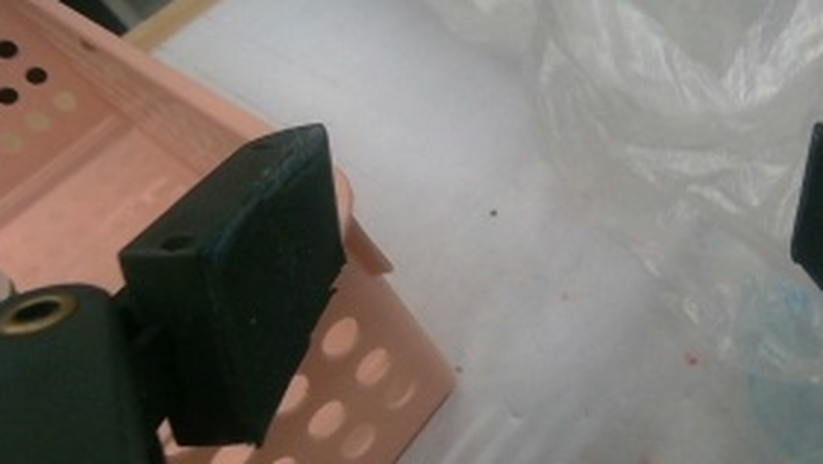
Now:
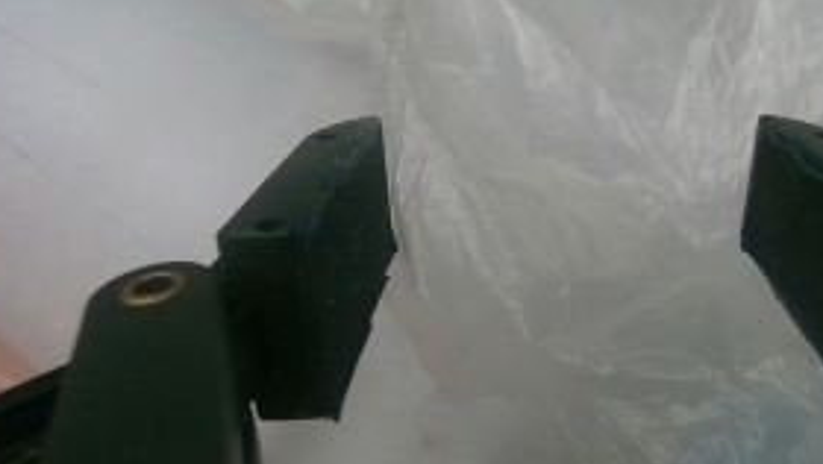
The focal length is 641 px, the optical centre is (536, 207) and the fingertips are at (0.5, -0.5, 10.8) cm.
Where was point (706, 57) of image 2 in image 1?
[760, 40]
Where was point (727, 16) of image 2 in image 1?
[776, 11]
